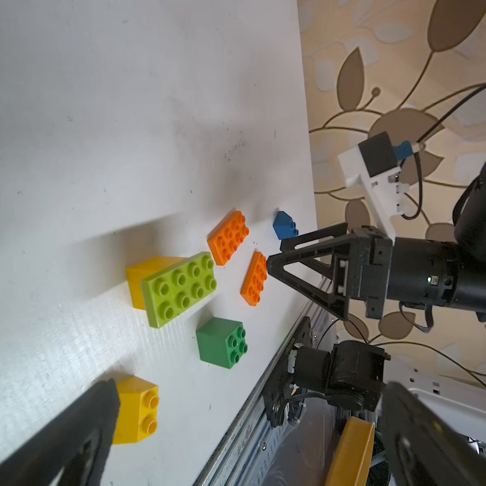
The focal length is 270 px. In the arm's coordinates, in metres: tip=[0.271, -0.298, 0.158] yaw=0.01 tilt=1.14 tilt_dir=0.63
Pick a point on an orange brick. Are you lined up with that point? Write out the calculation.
Orange brick: pixel (256, 274)
Spot straight below the gripper: (48, 342)
Gap right in the picture: about 0.237 m
Gap up in the picture: about 0.035 m
Picture right, in the arm's axes = (cos(yaw), sin(yaw)) = (cos(0.01), sin(0.01)) = (1.000, 0.010)
Picture up, in the arm's axes = (-sin(yaw), cos(yaw)) = (-0.010, 1.000)
Move = gap right * picture right + gap up * picture up = 0.237 * (1.000, 0.010) + 0.035 * (-0.010, 1.000) = (0.237, 0.037) m
Goal = tip + move = (0.271, -0.298) + (0.237, 0.037) = (0.508, -0.261) m
Distance to move = sqrt(0.237^2 + 0.037^2) = 0.240 m
Lined up (within 0.02 m)? 0.240 >= 0.02, so no
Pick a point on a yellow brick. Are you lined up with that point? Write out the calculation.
Yellow brick: pixel (137, 392)
Spot straight below the gripper: (48, 342)
Gap right in the picture: about 0.046 m
Gap up in the picture: about -0.038 m
Picture right, in the arm's axes = (cos(yaw), sin(yaw)) = (cos(0.01), sin(0.01)) = (1.000, 0.010)
Picture up, in the arm's axes = (-sin(yaw), cos(yaw)) = (-0.010, 1.000)
Move = gap right * picture right + gap up * picture up = 0.046 * (1.000, 0.010) + (-0.038) * (-0.010, 1.000) = (0.046, -0.038) m
Goal = tip + move = (0.271, -0.298) + (0.046, -0.038) = (0.317, -0.336) m
Distance to move = sqrt(0.046^2 + (-0.038)^2) = 0.060 m
Lined up (within 0.02 m)? 0.060 >= 0.02, so no
